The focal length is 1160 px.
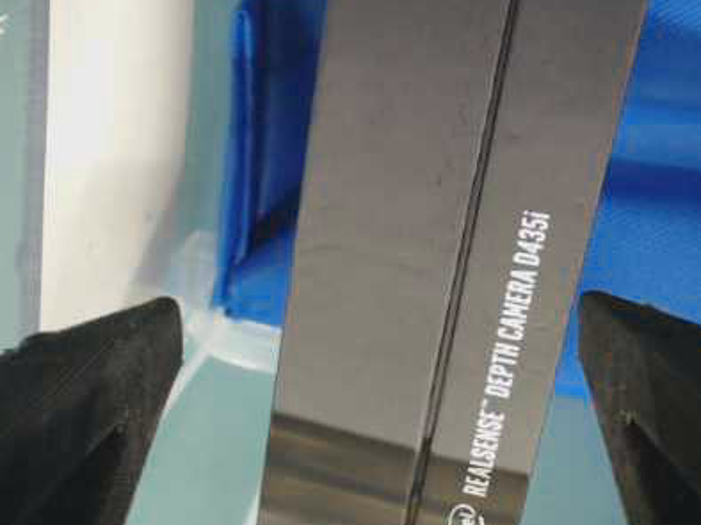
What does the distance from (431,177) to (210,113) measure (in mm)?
83

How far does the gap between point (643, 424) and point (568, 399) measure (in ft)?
0.574

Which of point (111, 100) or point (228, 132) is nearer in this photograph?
point (111, 100)

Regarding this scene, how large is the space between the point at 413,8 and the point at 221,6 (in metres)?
0.080

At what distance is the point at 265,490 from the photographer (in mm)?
232

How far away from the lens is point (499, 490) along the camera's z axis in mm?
221

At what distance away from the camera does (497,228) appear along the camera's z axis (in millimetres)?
204

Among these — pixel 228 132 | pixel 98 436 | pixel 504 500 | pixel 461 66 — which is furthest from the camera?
pixel 228 132

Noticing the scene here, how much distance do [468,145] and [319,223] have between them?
0.031 metres

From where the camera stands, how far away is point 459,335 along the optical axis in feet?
0.696

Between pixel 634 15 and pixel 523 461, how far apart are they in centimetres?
8.5

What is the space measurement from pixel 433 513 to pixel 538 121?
0.080 m

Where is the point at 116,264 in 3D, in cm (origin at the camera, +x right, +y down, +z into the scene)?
(-4.9, 0.0, 24.2)

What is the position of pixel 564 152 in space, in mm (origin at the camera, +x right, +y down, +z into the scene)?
(37, -19, 197)

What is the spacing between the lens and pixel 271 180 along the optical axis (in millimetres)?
297

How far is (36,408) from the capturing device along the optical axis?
0.112 meters

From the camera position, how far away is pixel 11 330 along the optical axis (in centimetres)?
20.7

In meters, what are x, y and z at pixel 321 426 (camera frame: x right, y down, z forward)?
(-0.006, 0.032, 0.225)

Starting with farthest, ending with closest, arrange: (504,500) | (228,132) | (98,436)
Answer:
1. (228,132)
2. (504,500)
3. (98,436)

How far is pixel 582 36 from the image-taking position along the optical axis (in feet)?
0.623

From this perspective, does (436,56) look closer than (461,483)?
Yes

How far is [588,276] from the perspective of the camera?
296mm
